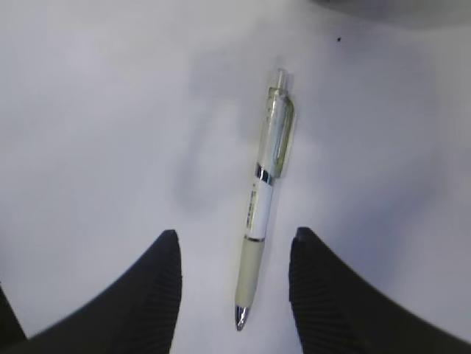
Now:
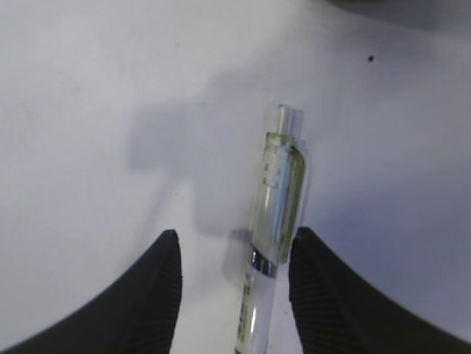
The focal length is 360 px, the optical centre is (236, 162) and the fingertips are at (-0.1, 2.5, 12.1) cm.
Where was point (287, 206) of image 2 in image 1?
[282, 137]
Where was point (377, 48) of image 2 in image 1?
[343, 32]
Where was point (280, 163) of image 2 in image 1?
[277, 107]
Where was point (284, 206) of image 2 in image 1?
[280, 137]
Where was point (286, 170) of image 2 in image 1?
[282, 113]
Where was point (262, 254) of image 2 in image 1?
[264, 169]
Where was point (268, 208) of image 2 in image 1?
[269, 137]
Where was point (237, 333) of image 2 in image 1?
[246, 224]
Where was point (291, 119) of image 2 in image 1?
[286, 79]
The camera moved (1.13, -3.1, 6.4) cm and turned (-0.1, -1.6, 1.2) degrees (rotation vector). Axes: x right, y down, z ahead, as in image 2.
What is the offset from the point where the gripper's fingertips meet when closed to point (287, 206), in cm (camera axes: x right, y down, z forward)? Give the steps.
Match in image 1: (282, 137)
Lens distortion: small
Without the rotation = (282, 137) rotated by (0.1, 1.6, -1.2) degrees = (292, 135)
Shift in y = 135 − 206 = -71 px
Pixels from centre = 135 − 162 = -27 px
Depth = (focal length × move down − pixels from centre × move ahead) / shift = (360 × (-3.1) − (-27) × 6.4) / (-71) = (-1116 − (-172.8)) / (-71) = -943.2 / (-71) = 13.3 cm
Right of the camera = (x − centre x) × depth / focal length = (287 − 236) × 13.3 / 360 = 1.9 cm
Down from the camera = (y − centre y) × depth / focal length = (206 − 162) × 13.3 / 360 = 1.6 cm
From the fingertips = (right, down, depth) − fingertips = (1.9, 1.6, 13.3) − (-0.1, 2.5, 12.1) = (2.0, -0.9, 1.2) cm
Between the fingers? maybe
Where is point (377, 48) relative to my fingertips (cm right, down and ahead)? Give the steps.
Match in image 1: (343, 32)
Lens distortion: small
Without the rotation = (343, 32) rotated by (0.1, 1.6, -1.2) degrees = (351, 28)
Shift in x = 351 − 377 = -26 px
Pixels from centre = 351 − 236 = 115 px
Depth = (focal length × move right − pixels from centre × move ahead) / shift = (360 × 1.13 − 115 × 6.4) / (-26) = (406.8 − 736) / (-26) = -329.2 / (-26) = 12.7 cm
Right of the camera = (x − centre x) × depth / focal length = (377 − 236) × 12.7 / 360 = 5.0 cm
Down from the camera = (y − centre y) × depth / focal length = (48 − 162) × 12.7 / 360 = -4.0 cm
From the fingertips = (right, down, depth) − fingertips = (5.0, -4.0, 12.7) − (-0.1, 2.5, 12.1) = (5.1, -6.5, 0.6) cm
Between the fingers? no
